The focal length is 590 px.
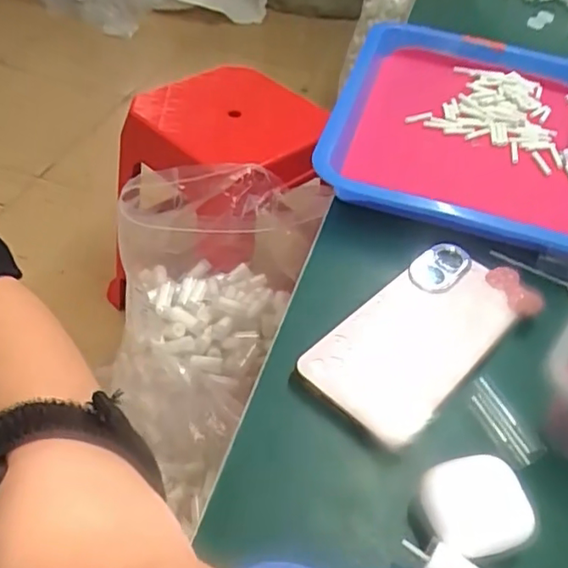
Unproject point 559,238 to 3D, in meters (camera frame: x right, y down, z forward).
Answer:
(0.193, -0.032, 0.416)

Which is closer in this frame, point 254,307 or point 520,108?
point 520,108

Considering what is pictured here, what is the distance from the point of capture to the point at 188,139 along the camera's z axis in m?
1.210

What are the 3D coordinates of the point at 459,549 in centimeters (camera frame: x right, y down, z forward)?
(7.9, 11.9, 26.6)

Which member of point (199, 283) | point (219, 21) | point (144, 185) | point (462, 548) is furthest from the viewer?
point (219, 21)

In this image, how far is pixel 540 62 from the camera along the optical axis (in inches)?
24.98

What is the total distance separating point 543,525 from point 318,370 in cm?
14.1

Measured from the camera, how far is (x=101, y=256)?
53.65 inches

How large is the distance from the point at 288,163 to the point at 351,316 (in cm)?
62.8

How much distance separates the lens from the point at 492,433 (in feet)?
1.050

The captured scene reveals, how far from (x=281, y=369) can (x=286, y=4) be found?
7.664 feet

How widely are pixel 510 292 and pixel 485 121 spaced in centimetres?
23.1

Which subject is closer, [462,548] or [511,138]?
[462,548]

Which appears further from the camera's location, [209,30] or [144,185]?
[209,30]

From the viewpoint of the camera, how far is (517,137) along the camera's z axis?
549mm

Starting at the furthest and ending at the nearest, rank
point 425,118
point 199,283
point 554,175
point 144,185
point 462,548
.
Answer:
point 199,283
point 144,185
point 425,118
point 554,175
point 462,548

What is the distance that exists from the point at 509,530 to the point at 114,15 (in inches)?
88.44

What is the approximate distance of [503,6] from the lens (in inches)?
36.48

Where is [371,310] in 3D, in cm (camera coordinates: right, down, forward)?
(5.5, 1.7, 37.2)

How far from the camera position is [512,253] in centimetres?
43.7

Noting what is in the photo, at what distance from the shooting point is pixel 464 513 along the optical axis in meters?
0.276

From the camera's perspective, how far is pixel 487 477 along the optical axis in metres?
0.288

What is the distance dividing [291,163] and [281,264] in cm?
16.7
